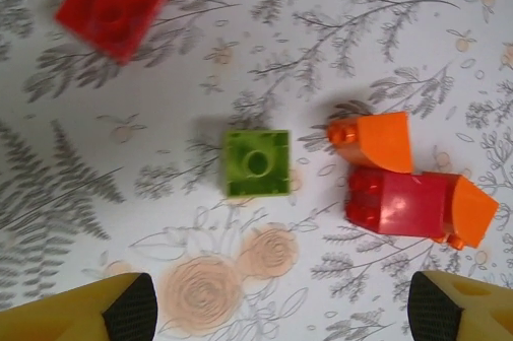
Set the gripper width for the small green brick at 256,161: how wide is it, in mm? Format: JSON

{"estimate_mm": 32}

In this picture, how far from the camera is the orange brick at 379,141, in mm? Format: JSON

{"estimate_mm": 196}

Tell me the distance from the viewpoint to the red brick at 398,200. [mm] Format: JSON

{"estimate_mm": 198}

